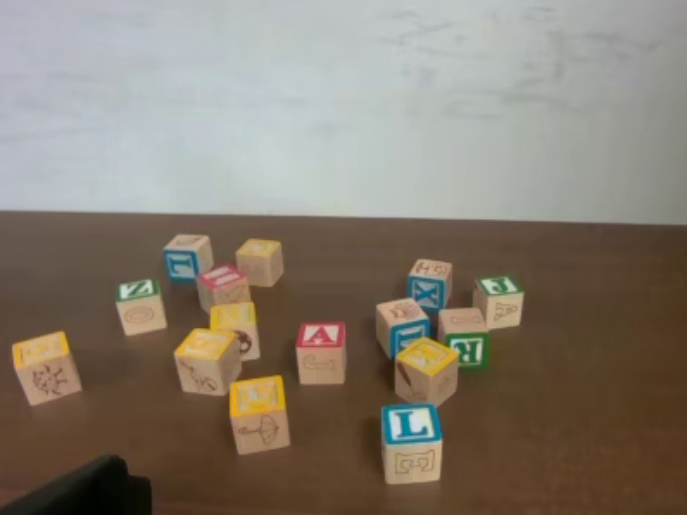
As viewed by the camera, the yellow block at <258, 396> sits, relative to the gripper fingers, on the left.
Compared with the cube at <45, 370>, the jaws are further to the right in the image.
